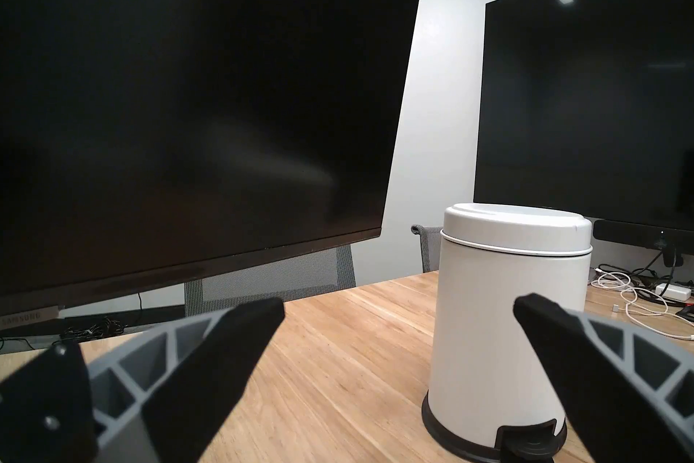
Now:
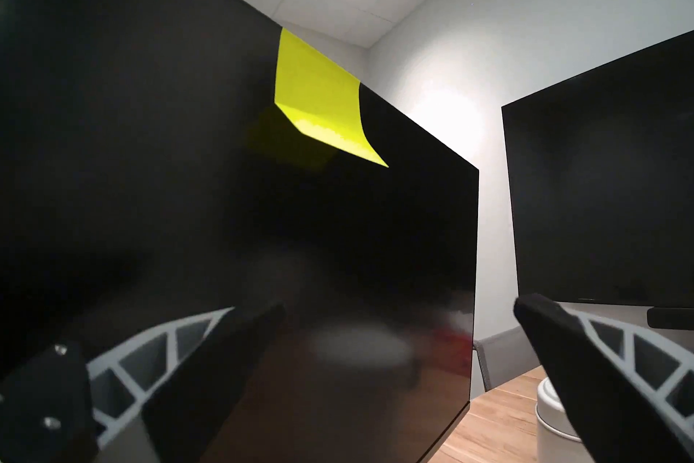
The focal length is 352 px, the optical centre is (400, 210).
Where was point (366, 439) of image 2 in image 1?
[217, 158]
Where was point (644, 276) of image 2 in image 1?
[597, 188]
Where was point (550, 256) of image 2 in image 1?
[509, 161]
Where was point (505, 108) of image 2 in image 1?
[489, 6]
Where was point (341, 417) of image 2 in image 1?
[180, 105]
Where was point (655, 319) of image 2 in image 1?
[601, 231]
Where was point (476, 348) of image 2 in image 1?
[419, 232]
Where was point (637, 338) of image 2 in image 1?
on the gripper
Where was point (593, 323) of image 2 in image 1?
on the gripper
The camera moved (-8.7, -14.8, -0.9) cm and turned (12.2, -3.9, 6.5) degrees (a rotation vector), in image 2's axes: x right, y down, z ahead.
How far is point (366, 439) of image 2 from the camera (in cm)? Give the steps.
Same point in image 1: (217, 158)
Lens distortion: too large to triangulate
Depth by eye ≈ 25.9 cm
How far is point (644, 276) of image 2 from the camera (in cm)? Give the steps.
Same point in image 1: (597, 188)
Lens distortion: too large to triangulate
Depth by eye ≈ 120.3 cm
